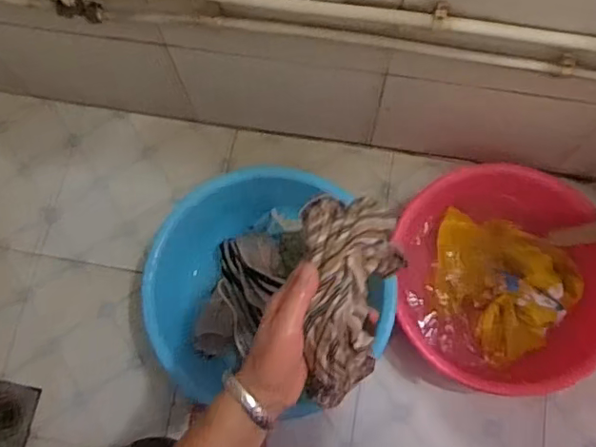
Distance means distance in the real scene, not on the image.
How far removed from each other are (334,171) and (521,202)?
0.322 m

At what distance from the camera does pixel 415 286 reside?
0.878m

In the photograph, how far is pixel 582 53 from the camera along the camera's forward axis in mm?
657

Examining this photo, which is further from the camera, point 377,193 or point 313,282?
point 377,193

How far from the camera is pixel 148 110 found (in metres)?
1.018

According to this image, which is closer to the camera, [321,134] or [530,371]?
[530,371]

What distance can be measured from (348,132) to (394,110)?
0.088m

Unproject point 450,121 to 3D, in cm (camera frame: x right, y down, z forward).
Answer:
(26.9, -18.0, 97.2)

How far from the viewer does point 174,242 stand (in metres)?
0.833

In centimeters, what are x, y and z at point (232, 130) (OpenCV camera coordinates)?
(-11.9, -17.0, 101.3)

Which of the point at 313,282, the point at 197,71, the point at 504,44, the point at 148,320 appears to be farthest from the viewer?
the point at 197,71

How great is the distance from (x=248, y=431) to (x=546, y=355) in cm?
57.5

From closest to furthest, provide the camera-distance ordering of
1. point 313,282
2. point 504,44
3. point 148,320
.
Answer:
point 313,282, point 504,44, point 148,320

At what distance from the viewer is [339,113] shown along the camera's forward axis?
3.190 feet

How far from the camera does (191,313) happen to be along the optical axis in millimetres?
865

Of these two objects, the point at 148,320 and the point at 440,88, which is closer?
the point at 148,320

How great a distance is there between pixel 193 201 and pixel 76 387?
38.9cm

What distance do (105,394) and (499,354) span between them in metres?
0.643

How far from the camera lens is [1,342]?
0.950m

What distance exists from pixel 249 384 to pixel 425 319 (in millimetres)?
466

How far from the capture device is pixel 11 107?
1.017 metres

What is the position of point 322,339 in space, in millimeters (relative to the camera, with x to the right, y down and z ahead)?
(20, 95, 454)

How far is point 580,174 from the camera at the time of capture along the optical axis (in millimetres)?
963
